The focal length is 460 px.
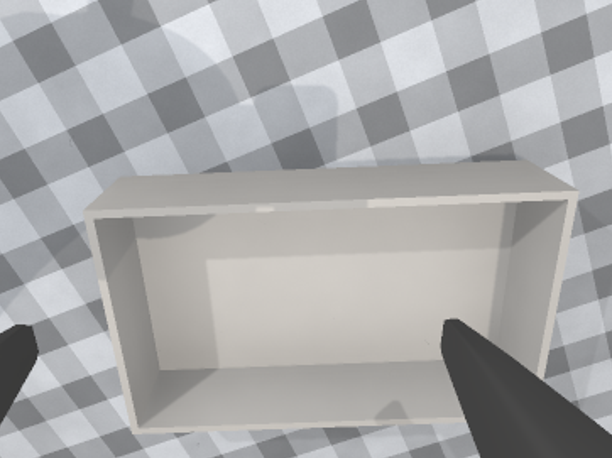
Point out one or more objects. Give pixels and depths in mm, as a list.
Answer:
- tray (322, 289): 229 mm

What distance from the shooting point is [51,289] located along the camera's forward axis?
9.00 inches

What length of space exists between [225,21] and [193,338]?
155mm

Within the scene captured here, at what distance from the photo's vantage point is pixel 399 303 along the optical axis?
0.768 feet

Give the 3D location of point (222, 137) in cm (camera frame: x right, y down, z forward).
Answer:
(-3.7, -4.1, 19.8)

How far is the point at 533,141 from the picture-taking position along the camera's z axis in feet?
0.667

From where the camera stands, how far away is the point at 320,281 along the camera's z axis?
0.746ft

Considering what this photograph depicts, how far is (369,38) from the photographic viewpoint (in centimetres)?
18.3

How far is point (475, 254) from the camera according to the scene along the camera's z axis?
0.223m

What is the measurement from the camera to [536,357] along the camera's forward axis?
0.206 metres

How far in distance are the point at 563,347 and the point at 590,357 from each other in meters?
0.017

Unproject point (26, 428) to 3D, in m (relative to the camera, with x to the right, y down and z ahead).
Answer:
(-0.159, 0.112, 0.267)

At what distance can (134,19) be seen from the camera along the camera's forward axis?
0.177 metres
